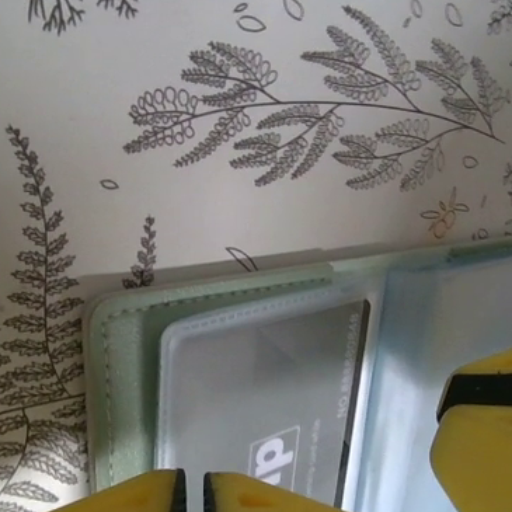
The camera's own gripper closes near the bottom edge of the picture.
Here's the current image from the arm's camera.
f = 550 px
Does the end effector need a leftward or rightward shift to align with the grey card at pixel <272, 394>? Right, no doubt.
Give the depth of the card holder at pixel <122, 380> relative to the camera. Its depth is about 10.4 cm.
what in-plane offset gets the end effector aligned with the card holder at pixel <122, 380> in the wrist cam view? Shift 1.4 cm left and 1.2 cm up.
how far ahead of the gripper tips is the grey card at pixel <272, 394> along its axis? Close to 3.3 cm.
